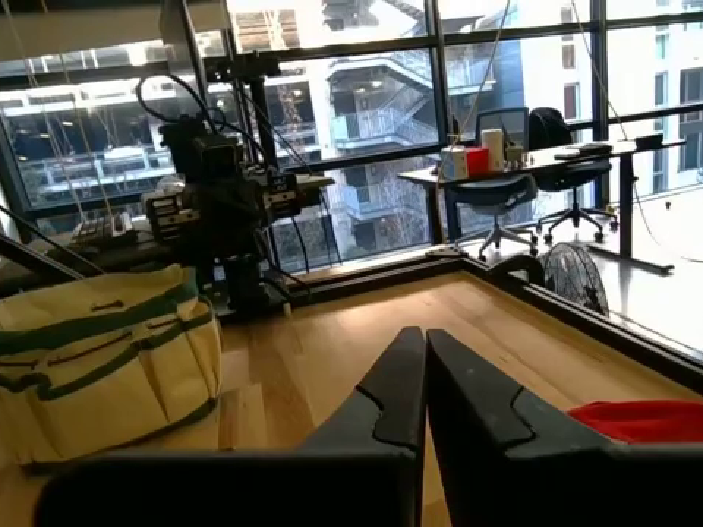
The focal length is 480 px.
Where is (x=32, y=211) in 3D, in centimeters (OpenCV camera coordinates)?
(-216.4, -35.4, 337.5)

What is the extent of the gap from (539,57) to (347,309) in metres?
3.999

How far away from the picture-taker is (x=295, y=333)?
2.181 ft

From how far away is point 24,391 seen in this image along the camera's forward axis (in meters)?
0.402

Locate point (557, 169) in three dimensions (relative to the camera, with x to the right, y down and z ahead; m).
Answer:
(1.151, -0.527, 2.565)

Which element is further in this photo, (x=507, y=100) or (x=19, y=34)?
(x=507, y=100)

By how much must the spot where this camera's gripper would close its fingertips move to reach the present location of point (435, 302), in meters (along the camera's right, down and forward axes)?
(0.106, 0.039, 0.584)

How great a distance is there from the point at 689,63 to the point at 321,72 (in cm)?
358.3

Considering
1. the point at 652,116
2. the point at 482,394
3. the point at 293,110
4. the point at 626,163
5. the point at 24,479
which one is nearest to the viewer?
the point at 482,394

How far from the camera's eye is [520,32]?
3809 mm

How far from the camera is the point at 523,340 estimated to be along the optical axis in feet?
1.742

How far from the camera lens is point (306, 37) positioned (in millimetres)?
3389

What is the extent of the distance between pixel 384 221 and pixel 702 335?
225.7 cm

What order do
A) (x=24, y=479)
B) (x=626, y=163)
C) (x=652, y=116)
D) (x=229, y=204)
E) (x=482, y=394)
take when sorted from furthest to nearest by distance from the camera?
(x=652, y=116) → (x=626, y=163) → (x=229, y=204) → (x=24, y=479) → (x=482, y=394)

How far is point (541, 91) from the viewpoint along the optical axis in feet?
13.035

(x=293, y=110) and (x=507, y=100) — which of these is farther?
(x=507, y=100)

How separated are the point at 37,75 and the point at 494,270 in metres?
3.514

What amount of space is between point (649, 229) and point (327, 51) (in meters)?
2.870

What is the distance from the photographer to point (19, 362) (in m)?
0.396

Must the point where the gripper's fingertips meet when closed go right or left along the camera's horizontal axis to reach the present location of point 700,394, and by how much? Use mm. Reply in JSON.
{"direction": "right", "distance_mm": 281}

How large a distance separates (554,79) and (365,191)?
197.3 cm

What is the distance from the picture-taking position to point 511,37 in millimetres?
3796

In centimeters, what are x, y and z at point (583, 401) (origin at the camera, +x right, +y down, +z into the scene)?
(20.5, 12.2, 40.3)

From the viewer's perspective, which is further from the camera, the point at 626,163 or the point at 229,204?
the point at 626,163

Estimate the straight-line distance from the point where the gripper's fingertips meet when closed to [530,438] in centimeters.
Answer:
5.1

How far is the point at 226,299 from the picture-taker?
2.516 ft

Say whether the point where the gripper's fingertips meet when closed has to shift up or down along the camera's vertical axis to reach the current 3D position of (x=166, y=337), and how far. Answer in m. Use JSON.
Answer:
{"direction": "down", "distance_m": 0.048}
